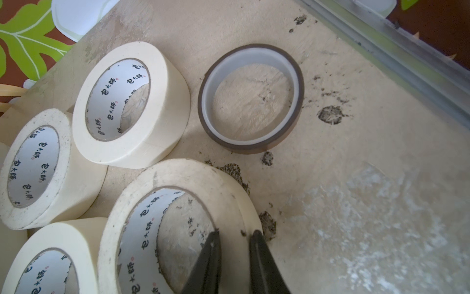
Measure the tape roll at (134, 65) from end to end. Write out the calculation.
True size ≈ 10.5 cm
Edge pixels: (107, 164), (159, 51)
Size in pixels = √((159 - 107)² + (164 - 51)²) = 124 px
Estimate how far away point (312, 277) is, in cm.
11.1
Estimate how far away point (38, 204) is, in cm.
15.4
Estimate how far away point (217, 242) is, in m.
0.085
